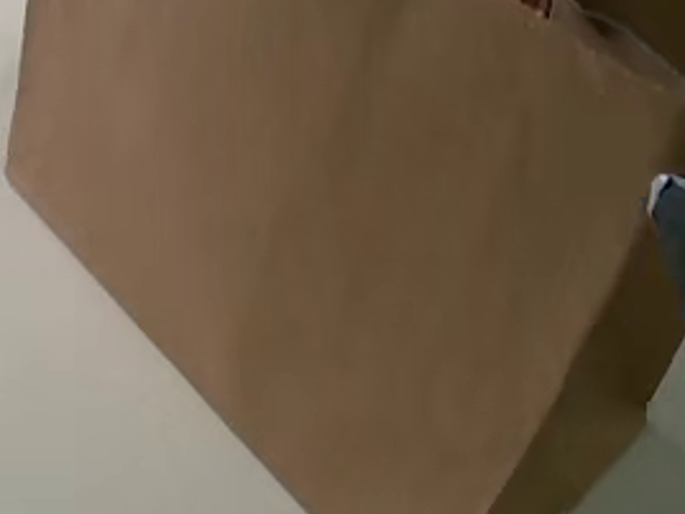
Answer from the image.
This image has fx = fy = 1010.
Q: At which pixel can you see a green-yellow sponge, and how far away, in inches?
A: Not in this picture.
Q: Under 20 in from the camera, the bag near (x=341, y=210)?
A: Yep.
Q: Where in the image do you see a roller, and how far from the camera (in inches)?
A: Not found.
